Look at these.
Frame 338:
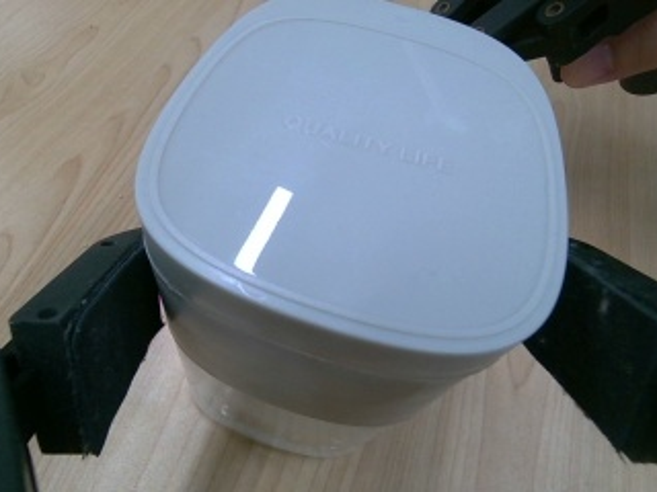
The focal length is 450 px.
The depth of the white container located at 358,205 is 7.2 centimetres.
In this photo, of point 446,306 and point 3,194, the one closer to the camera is point 446,306.
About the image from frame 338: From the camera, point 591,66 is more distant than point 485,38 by 6.5 centimetres.
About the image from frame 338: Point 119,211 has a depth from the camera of 19.7 centimetres.
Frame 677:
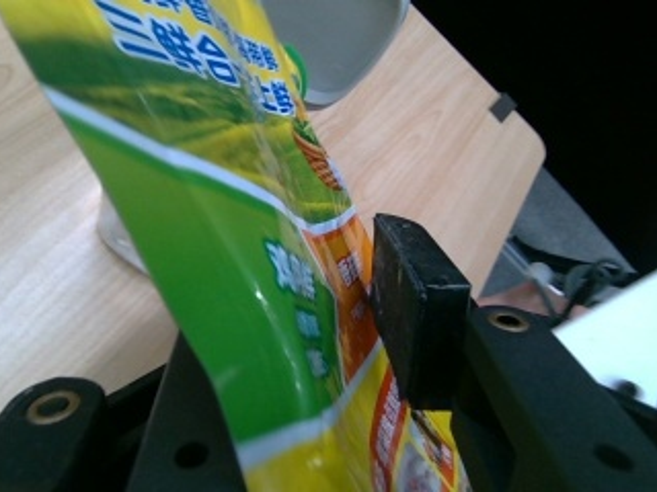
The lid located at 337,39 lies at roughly 19.1 centimetres from the camera.
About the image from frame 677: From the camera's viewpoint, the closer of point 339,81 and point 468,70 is point 339,81.
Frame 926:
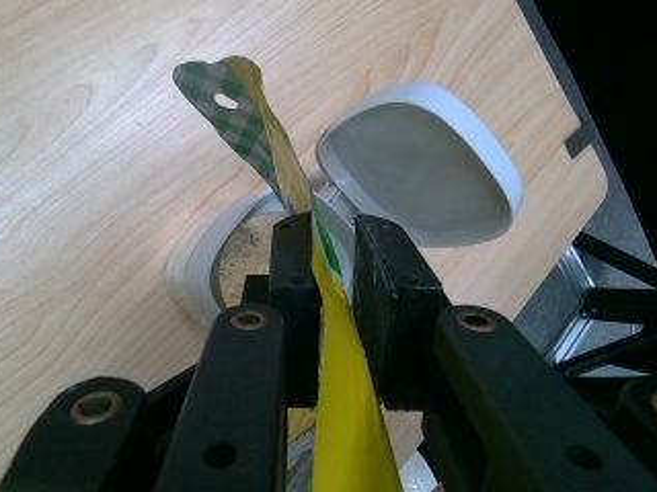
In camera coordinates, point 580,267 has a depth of 148.3 centimetres.
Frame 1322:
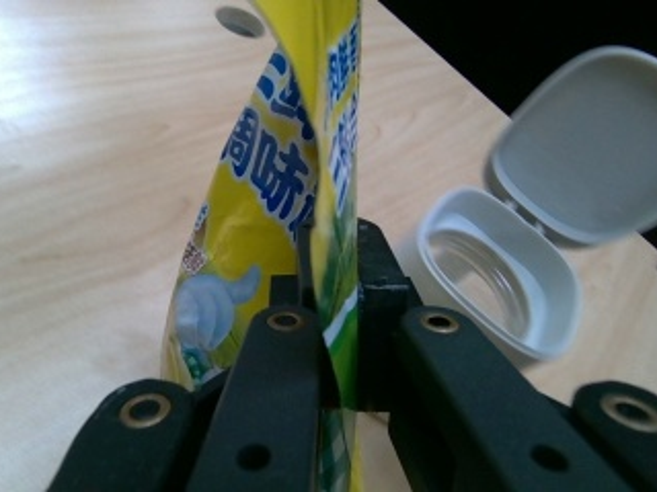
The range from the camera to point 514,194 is 22.6 centimetres.
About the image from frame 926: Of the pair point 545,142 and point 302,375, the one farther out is point 545,142.
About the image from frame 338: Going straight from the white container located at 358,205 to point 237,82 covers 3.3 centimetres.
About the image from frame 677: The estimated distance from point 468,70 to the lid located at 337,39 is 35.2 centimetres.
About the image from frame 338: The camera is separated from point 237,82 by 8.1 centimetres.
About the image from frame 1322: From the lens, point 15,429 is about 16.7 centimetres away.
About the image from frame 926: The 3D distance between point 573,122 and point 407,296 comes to 47.9 centimetres.
